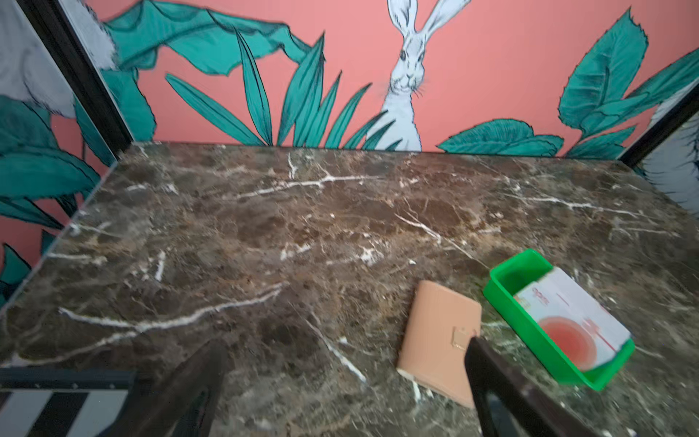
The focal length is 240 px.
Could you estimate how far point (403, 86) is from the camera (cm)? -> 47 centimetres
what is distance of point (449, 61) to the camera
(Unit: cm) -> 45 centimetres
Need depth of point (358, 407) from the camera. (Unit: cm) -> 23 centimetres
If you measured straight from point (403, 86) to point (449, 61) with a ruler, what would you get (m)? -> 0.09 metres
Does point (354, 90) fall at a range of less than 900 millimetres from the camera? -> yes
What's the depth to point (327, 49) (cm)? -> 41 centimetres
